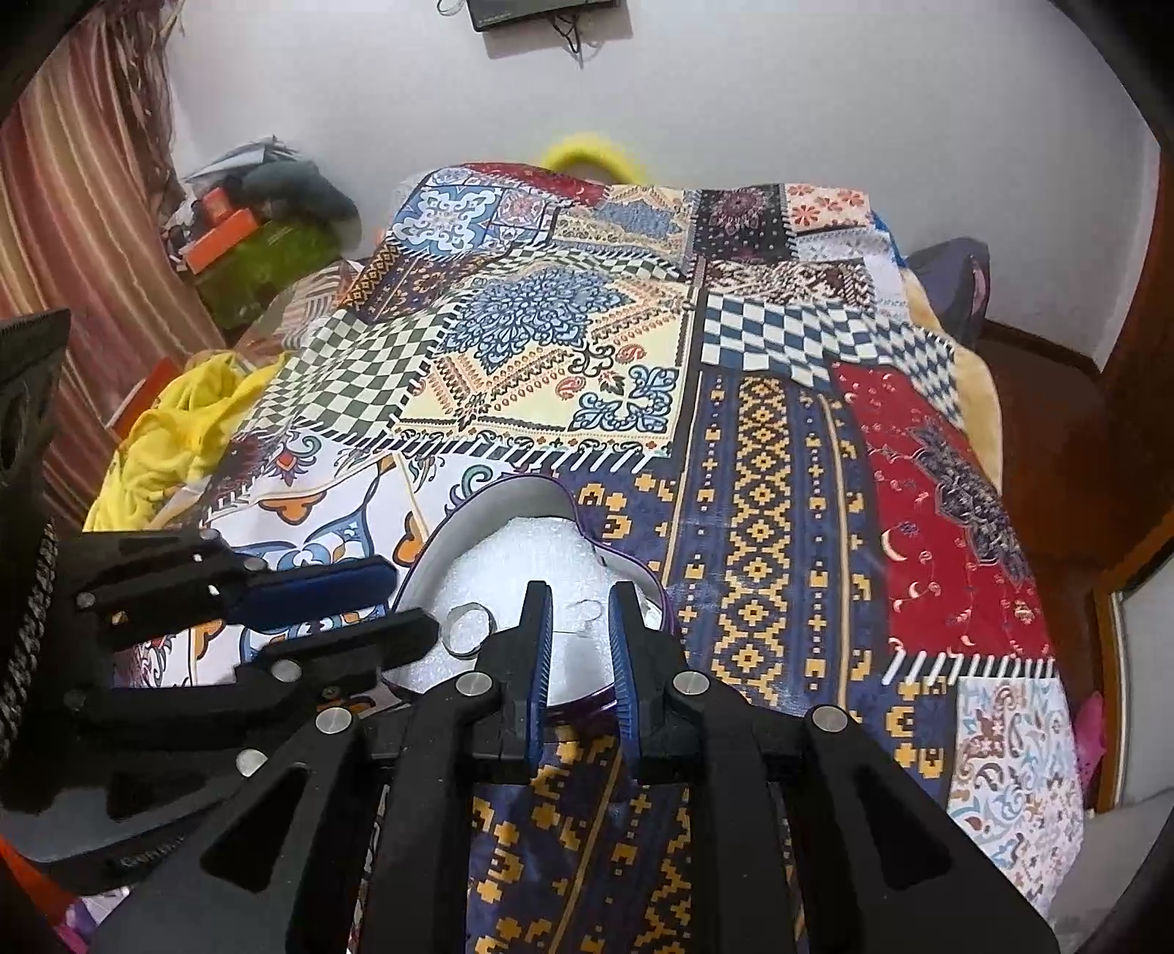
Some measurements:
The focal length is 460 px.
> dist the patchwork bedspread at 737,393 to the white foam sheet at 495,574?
The distance is about 155 mm.
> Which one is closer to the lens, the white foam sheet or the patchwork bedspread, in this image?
The nearer one is the white foam sheet.
